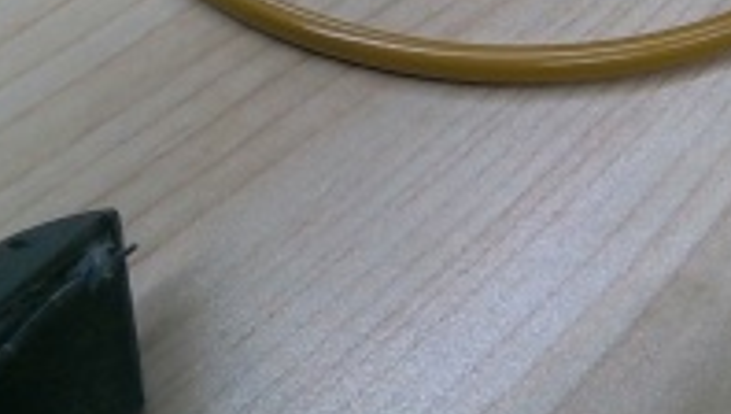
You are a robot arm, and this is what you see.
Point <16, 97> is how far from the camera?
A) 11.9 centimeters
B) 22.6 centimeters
A)

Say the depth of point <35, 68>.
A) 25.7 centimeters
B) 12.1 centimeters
B)

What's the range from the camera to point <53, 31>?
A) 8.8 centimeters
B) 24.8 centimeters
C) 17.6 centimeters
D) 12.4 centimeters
D)

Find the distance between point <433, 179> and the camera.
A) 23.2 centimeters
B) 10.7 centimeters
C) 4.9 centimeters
B)

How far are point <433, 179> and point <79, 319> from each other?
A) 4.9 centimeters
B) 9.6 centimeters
A)

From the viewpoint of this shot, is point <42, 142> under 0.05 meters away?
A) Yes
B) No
B)

